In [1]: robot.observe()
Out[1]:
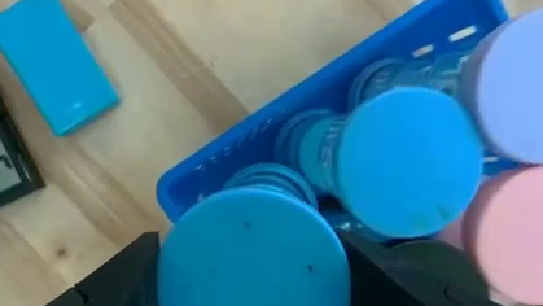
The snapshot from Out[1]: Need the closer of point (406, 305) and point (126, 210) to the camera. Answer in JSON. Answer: {"answer": "point (406, 305)"}
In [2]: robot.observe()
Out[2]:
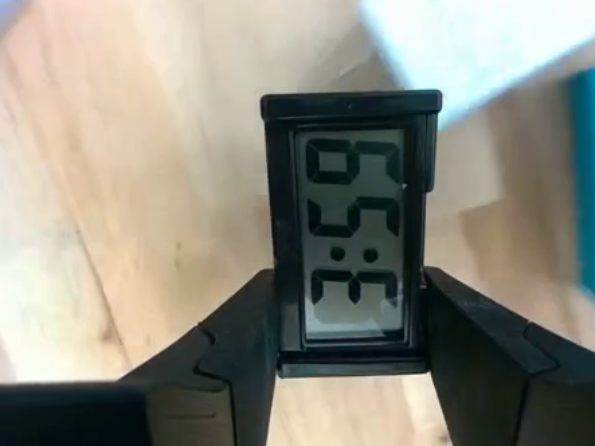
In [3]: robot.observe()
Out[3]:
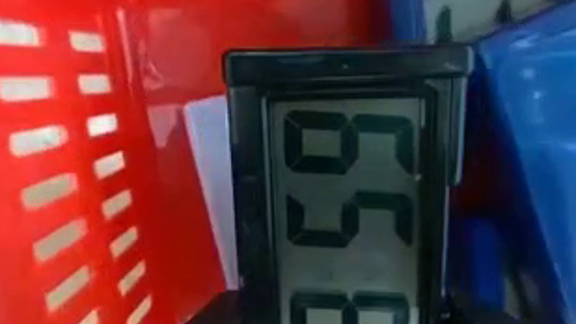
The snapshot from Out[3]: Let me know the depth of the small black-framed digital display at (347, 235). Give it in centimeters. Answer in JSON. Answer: {"answer_cm": 9.3}
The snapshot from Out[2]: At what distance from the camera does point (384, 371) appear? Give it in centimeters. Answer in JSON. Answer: {"answer_cm": 10.0}
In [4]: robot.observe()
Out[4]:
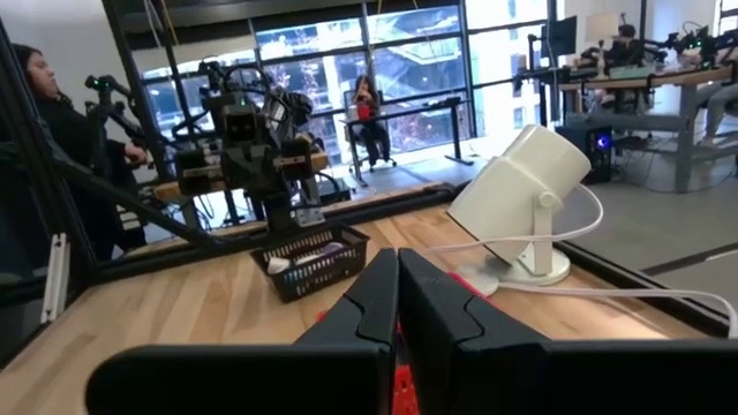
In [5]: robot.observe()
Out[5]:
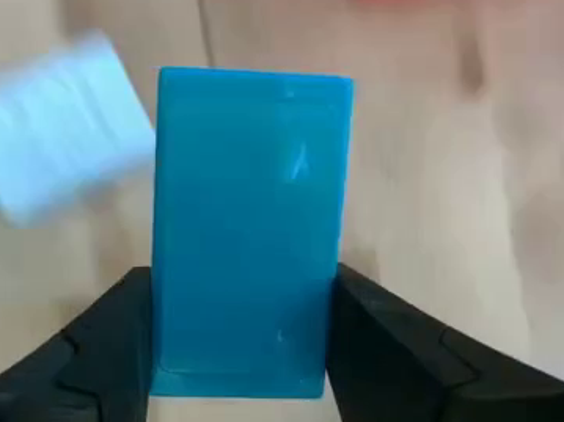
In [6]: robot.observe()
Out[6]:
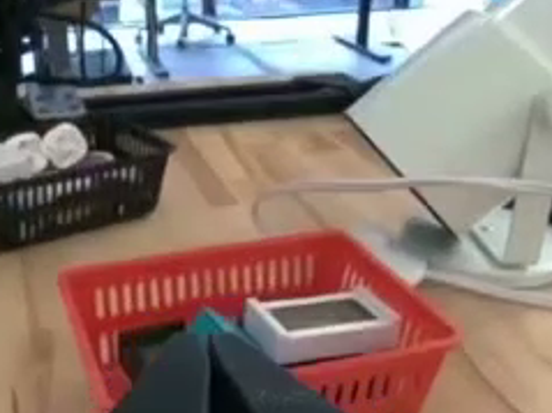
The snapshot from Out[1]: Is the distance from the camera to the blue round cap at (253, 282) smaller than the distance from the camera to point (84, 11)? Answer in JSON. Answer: {"answer": true}
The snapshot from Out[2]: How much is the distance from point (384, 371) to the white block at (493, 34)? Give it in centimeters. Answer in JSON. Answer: {"answer_cm": 8.1}
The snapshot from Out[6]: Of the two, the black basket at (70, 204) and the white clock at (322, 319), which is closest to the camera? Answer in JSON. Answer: {"answer": "white clock"}
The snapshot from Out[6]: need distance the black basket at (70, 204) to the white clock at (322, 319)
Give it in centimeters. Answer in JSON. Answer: {"answer_cm": 23.1}
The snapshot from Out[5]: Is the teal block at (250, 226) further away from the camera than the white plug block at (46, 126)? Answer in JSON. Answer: {"answer": false}
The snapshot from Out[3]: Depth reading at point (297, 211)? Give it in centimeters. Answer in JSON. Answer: {"answer_cm": 9.2}
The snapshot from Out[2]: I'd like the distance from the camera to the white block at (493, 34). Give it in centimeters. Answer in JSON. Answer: {"answer_cm": 9.6}
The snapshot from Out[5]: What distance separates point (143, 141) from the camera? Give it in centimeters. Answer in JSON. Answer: {"answer_cm": 13.4}
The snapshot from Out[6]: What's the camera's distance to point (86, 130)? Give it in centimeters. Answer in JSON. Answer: {"answer_cm": 63.8}
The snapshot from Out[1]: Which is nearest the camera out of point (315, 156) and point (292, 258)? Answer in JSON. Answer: {"answer": "point (292, 258)"}
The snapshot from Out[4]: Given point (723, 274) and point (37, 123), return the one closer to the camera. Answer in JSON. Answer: {"answer": "point (37, 123)"}
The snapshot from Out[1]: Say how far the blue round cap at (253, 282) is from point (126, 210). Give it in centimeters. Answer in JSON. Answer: {"answer_cm": 14.2}
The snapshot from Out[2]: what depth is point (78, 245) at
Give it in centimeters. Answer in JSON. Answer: {"answer_cm": 15.1}
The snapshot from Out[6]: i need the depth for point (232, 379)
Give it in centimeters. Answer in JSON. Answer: {"answer_cm": 8.8}
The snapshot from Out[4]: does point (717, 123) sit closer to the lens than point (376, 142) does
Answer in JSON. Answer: {"answer": true}
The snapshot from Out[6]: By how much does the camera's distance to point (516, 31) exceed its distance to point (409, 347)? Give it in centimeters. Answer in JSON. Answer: {"answer_cm": 9.6}
